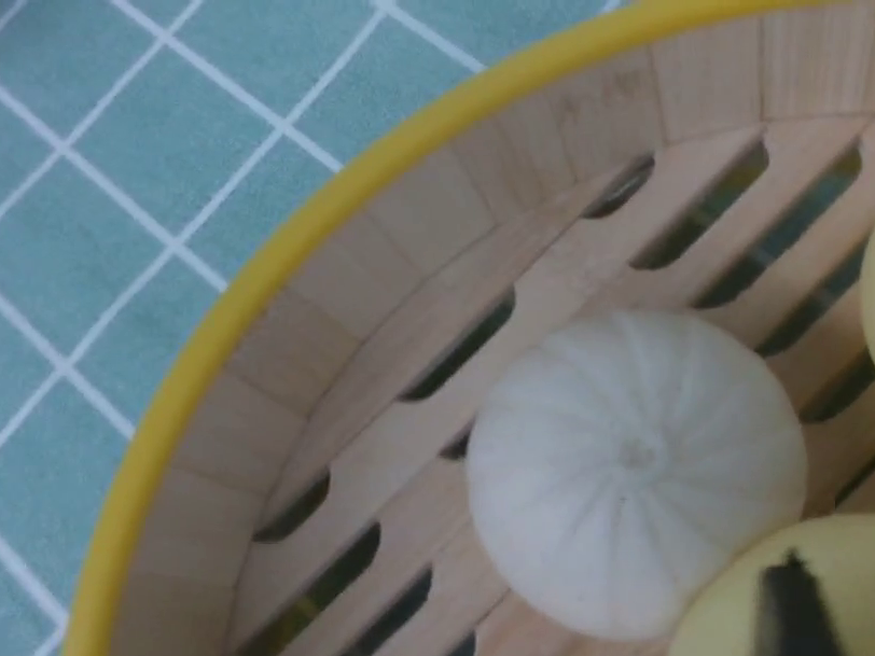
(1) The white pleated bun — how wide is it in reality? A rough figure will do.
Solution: 52mm
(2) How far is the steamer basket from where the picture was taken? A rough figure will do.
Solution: 153mm
